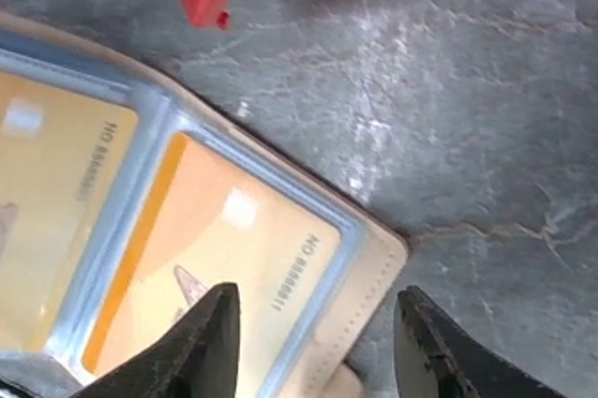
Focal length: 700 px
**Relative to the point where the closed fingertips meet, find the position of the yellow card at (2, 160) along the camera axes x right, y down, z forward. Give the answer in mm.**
(-79, -33, 27)

